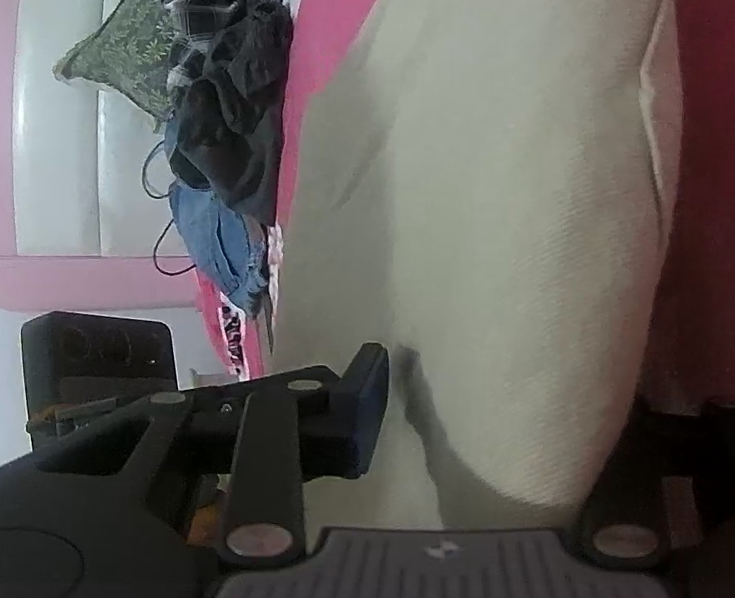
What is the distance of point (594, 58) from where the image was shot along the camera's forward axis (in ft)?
0.26

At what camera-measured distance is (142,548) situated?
58mm

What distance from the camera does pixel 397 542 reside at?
6.2 centimetres

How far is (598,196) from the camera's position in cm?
7.8

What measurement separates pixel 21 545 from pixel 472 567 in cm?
4.7

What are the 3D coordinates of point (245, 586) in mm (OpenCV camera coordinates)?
(-12, 28, 56)

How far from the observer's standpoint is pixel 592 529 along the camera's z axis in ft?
0.20

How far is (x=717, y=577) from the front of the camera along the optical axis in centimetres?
4.9

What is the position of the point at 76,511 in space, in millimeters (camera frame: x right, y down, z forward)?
(-33, 24, 62)

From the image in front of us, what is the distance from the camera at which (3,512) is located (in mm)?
62

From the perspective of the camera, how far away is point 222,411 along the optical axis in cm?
9.5

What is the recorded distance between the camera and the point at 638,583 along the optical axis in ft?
0.17

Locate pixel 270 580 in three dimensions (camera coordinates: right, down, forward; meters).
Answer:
(-0.010, 0.028, 0.057)
